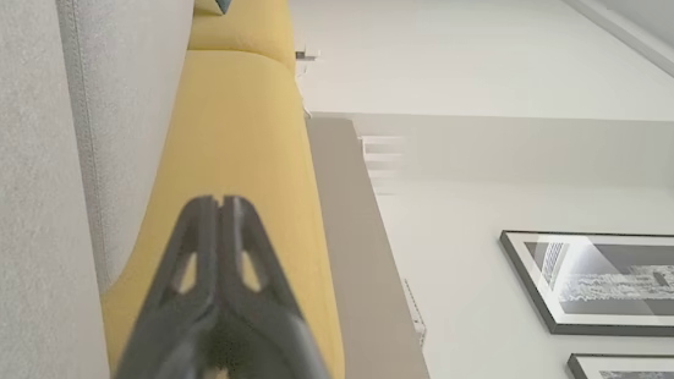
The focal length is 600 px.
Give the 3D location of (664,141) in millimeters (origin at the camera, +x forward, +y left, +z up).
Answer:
(2378, -1153, 178)

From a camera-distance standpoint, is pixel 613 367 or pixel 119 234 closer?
pixel 119 234

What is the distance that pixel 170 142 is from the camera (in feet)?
3.998

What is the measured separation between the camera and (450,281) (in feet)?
6.240

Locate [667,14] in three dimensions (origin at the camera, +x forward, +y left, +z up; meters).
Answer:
(2.941, -1.456, 0.792)

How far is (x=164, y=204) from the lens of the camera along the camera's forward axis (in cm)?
103.0

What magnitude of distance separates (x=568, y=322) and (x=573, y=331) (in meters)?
0.029

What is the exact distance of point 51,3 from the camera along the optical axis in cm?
38.1

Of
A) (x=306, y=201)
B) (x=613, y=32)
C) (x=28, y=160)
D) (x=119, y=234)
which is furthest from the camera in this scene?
(x=613, y=32)

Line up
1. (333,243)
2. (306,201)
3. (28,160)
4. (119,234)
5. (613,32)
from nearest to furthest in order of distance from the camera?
(28,160)
(119,234)
(306,201)
(333,243)
(613,32)

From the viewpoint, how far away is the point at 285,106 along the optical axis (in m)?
1.493

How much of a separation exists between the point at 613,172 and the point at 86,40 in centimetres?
223.5

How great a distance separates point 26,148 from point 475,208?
2.038 meters

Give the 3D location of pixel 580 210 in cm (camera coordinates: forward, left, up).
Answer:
(230.1, -83.6, -7.1)

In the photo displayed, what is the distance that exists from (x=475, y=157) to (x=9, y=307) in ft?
7.011

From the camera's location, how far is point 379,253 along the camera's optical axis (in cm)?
152.3

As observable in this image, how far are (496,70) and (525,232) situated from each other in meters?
0.796

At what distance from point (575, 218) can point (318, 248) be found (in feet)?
4.760

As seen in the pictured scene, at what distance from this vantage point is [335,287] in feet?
4.593

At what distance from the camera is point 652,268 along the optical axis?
2020mm

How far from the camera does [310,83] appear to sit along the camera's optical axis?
2.311 meters

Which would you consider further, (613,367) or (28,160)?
(613,367)
